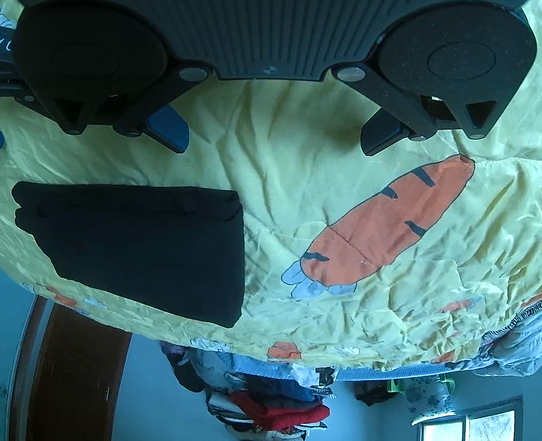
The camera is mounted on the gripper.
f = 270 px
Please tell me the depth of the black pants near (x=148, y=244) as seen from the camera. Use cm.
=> Depth: 22.7 centimeters.
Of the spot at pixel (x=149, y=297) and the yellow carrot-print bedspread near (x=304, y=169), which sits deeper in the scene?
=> The spot at pixel (x=149, y=297) lies farther out.
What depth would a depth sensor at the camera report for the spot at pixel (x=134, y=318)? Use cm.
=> It's roughly 51.1 centimeters from the lens.
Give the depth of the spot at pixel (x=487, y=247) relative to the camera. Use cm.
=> Its depth is about 21.3 centimeters.
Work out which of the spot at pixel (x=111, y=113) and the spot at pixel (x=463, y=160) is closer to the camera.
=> the spot at pixel (x=111, y=113)
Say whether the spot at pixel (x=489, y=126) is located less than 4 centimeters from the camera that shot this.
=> No.
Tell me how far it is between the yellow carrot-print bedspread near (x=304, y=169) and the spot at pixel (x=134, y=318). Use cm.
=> ~52.6 centimeters
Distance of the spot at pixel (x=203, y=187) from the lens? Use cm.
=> Maybe 19.5 centimeters.
